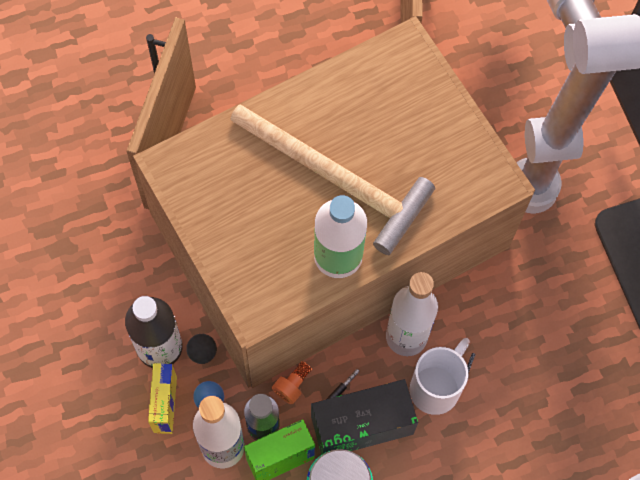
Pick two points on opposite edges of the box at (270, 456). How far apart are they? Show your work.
Real size ≈ 8.7 cm
Opposite edges: (249, 466), (310, 438)
Size in pixels = √((310 - 249)² + (466 - 438)²) = 67 px
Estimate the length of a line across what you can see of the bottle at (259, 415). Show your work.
Real size ≈ 4.6 cm
Opposite edges: (246, 422), (277, 407)
Size in pixels = √((277 - 246)² + (422 - 407)²) = 34 px
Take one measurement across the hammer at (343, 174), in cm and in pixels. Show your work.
Real size ≈ 26.0 cm
Opposite edges: (253, 112), (412, 221)
Size in pixels = √((412 - 253)² + (221 - 112)²) = 193 px
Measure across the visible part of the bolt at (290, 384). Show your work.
Real size ≈ 6.2 cm
Opposite edges: (280, 397), (307, 364)
Size in pixels = √((307 - 280)² + (397 - 364)²) = 43 px
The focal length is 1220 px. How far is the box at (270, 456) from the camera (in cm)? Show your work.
Depth = focal length · real size / size in pixels = 1220 · 8.7 / 67 = 158.4 cm
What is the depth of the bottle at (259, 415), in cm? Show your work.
Depth = focal length · real size / size in pixels = 1220 · 4.6 / 34 = 165.1 cm
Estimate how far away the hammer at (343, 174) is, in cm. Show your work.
Depth = focal length · real size / size in pixels = 1220 · 26.0 / 193 = 164.4 cm
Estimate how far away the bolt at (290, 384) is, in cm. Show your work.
Depth = focal length · real size / size in pixels = 1220 · 6.2 / 43 = 175.9 cm
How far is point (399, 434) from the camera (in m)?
1.67
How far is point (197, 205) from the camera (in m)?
1.60
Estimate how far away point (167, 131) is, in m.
1.77
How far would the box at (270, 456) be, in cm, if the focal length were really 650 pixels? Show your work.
Depth = focal length · real size / size in pixels = 650 · 8.7 / 67 = 84.4 cm
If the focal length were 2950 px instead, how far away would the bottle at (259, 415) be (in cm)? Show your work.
Depth = focal length · real size / size in pixels = 2950 · 4.6 / 34 = 399.1 cm
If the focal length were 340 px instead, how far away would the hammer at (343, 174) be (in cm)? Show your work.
Depth = focal length · real size / size in pixels = 340 · 26.0 / 193 = 45.8 cm
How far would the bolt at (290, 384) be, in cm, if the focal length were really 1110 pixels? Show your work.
Depth = focal length · real size / size in pixels = 1110 · 6.2 / 43 = 160.0 cm
